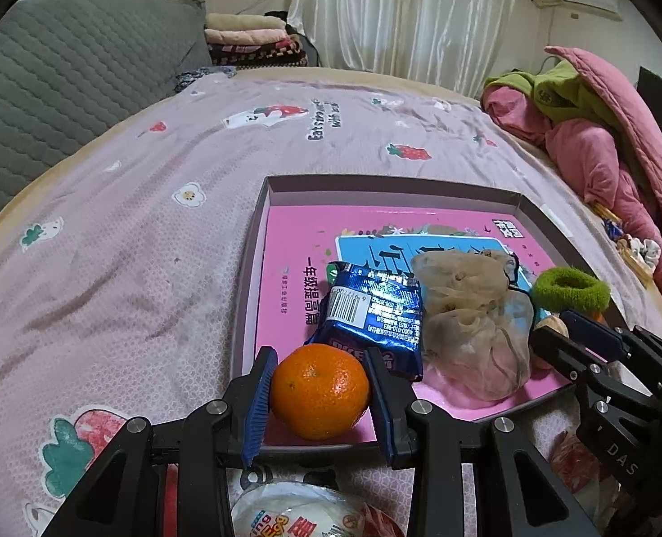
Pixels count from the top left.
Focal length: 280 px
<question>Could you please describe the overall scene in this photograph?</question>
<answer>A black robotic gripper with blue pads is positioned around an orange citrus fruit at the edge of a shallow, pink-bottomed box. The box also holds a blue packet, a sheer pouch and a fuzzy green item, and it rests on a bed with a patterned cover. Folded textiles, a pale curtain and pink and green bedding or clothing are visible in the background, while part of a second gripper appears at the right.</answer>
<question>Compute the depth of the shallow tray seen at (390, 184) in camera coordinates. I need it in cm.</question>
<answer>26.4 cm</answer>
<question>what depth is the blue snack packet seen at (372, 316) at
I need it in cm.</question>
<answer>14.1 cm</answer>
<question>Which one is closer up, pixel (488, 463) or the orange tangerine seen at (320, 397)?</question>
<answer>pixel (488, 463)</answer>
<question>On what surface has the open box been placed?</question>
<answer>A bed with a patterned cover</answer>
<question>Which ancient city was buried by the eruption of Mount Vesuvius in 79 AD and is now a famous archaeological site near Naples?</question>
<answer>Pompeii</answer>
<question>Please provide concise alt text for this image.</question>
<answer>A robotic gripper reaches for an orange fruit in an open box of assorted items.</answer>
